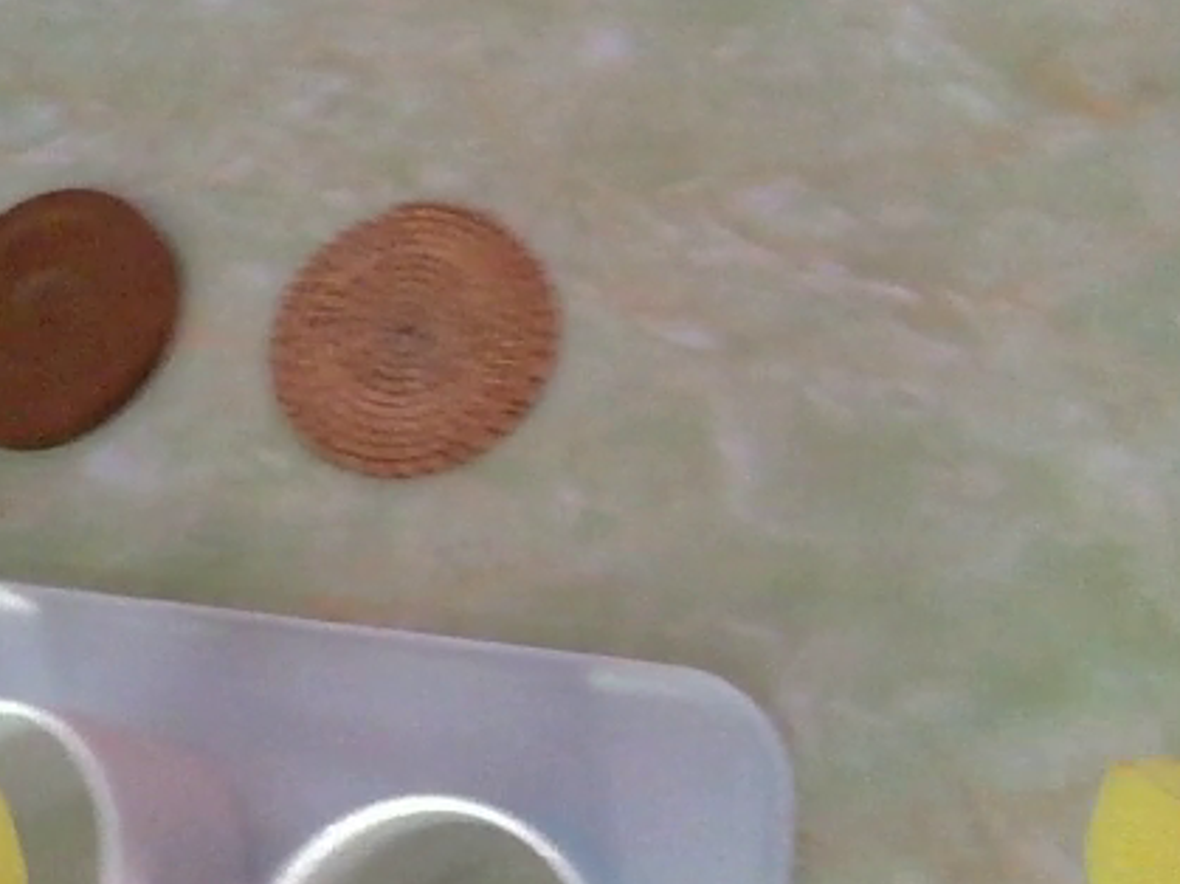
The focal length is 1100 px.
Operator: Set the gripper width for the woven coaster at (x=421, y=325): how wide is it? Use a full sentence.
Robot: To fit around the woven coaster at (x=421, y=325), the fingers should spread 10.4 cm.
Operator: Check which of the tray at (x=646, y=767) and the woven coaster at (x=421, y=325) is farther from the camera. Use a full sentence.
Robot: Between the tray at (x=646, y=767) and the woven coaster at (x=421, y=325), the greater distance from the camera belongs to the woven coaster.
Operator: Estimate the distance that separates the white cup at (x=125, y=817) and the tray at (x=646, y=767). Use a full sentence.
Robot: The white cup at (x=125, y=817) and the tray at (x=646, y=767) are 14.9 cm apart.
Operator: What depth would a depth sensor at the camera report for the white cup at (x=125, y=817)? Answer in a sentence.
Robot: The camera's distance to the white cup at (x=125, y=817) comes out to 25.3 cm.
